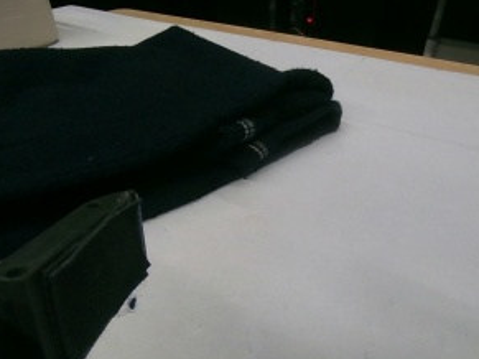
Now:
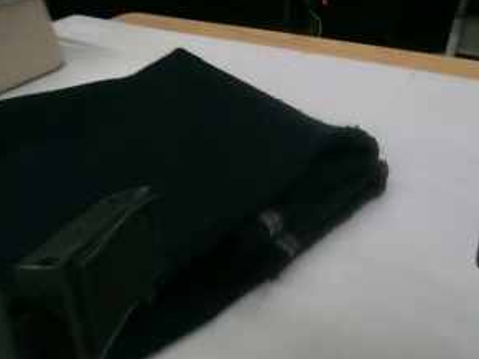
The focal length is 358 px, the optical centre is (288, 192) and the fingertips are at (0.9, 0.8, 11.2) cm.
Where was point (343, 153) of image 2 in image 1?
[304, 89]
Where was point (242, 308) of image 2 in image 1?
[223, 194]
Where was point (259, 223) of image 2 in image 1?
[238, 124]
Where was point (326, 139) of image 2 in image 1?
[292, 73]
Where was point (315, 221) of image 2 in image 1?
[282, 134]
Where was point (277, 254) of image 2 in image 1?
[250, 153]
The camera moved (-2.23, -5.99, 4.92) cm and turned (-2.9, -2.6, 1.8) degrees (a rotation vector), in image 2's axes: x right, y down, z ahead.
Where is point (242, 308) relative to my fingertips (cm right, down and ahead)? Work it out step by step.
In image 1: (223, 194)
Lens distortion: small
Corrected for the turn = (223, 194) rotated by (2.9, 2.6, -1.8) degrees = (239, 178)
Shift in y = 178 − 308 = -130 px
Pixels from centre = 178 − 192 = -14 px
Depth = (focal length × move down − pixels from centre × move ahead) ÷ shift = (358 × (-5.99) − (-14) × 4.92) ÷ (-130) = (-2144.42 − (-68.88)) ÷ (-130) = -2075.54 ÷ (-130) = 16.0 cm
Right of the camera = (x − centre x) × depth ÷ focal length = (242 − 288) × 16.0 ÷ 358 = -2.1 cm
Down from the camera = (y − centre y) × depth ÷ focal length = (308 − 192) × 16.0 ÷ 358 = 5.2 cm
From the fingertips = (right, down, depth) − fingertips = (-2.1, 5.2, 16.0) − (0.9, 0.8, 11.2) = (-3.0, 4.4, 4.8) cm
Between the fingers? no
